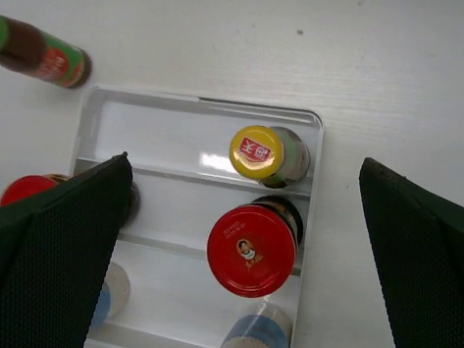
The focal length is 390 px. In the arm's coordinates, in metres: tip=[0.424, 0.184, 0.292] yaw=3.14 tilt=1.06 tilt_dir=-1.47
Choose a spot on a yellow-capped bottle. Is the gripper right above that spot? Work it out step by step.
Yellow-capped bottle: pixel (260, 155)
Spot straight below the gripper: (280, 174)
Offset right in the image ≈ -0.009 m
Offset up in the image ≈ 0.011 m
Image right, in the arm's axes = (cos(yaw), sin(yaw)) = (cos(3.14), sin(3.14)) = (-1.000, 0.002)
Image up, in the arm's axes = (-sin(yaw), cos(yaw)) = (-0.002, -1.000)
Move = offset right × image right + offset up × image up = -0.009 × (-1.000, 0.002) + 0.011 × (-0.002, -1.000) = (0.009, -0.011) m
Target = tip + move = (0.424, 0.184) + (0.009, -0.011) = (0.433, 0.173) m
Distance to move = √(0.009² + (-0.011)²) = 0.014 m
Lined up (within 0.02 m)? 0.014 < 0.02, so yes
